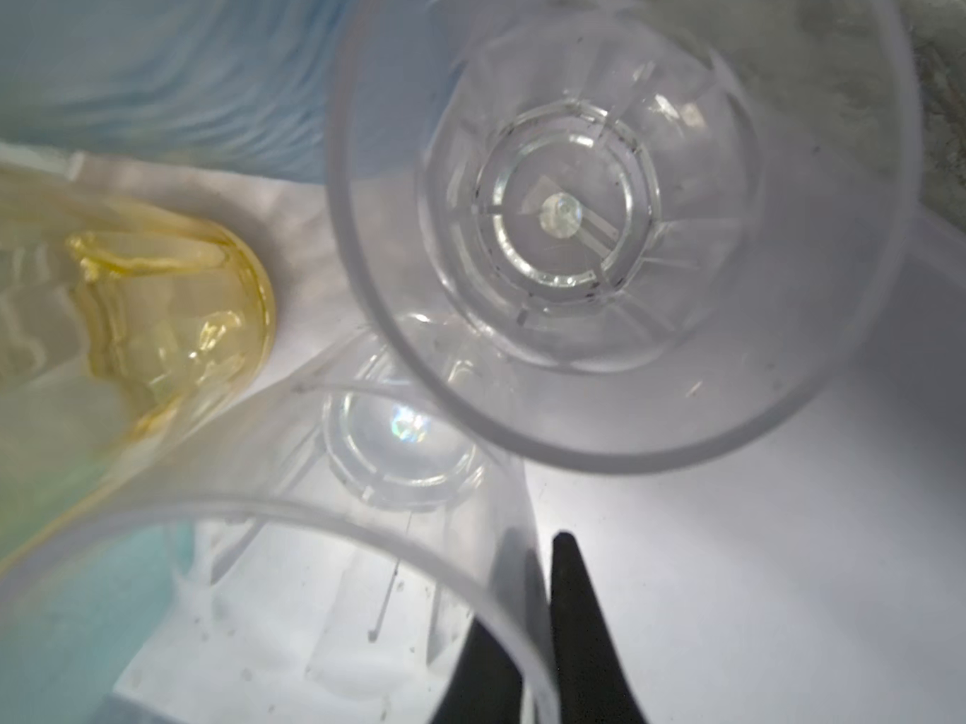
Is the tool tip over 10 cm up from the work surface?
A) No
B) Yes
A)
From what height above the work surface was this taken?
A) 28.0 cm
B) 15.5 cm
B)
